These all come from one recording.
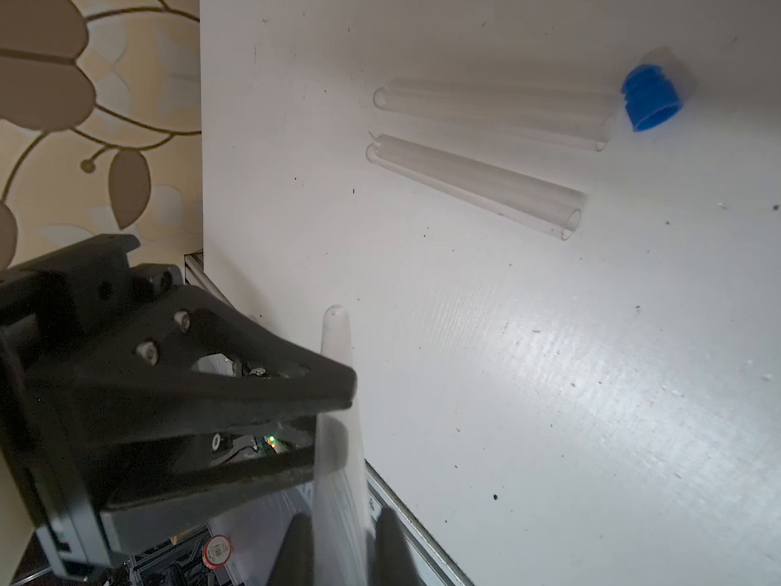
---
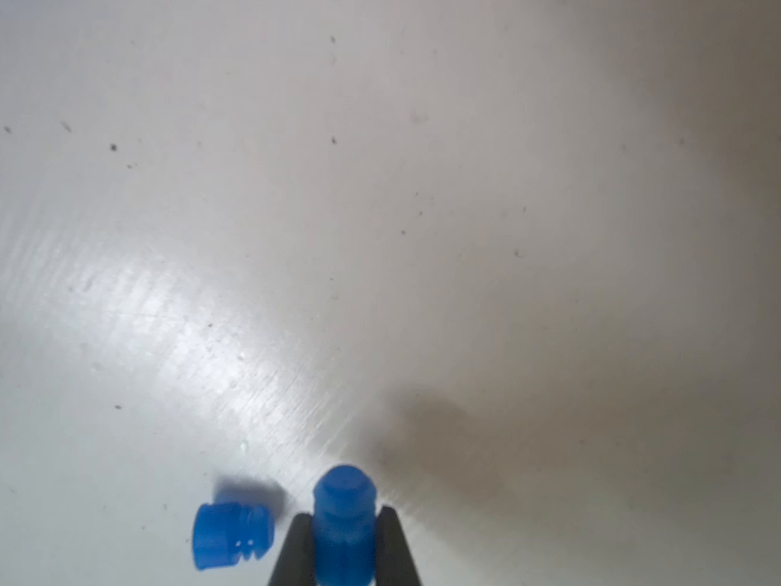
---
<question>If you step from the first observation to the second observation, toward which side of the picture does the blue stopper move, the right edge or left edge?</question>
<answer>Left edge</answer>
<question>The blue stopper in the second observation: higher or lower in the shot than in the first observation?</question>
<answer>Lower</answer>
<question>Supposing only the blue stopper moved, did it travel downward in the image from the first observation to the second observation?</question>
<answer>Yes</answer>
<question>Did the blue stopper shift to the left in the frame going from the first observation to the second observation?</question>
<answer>Yes</answer>
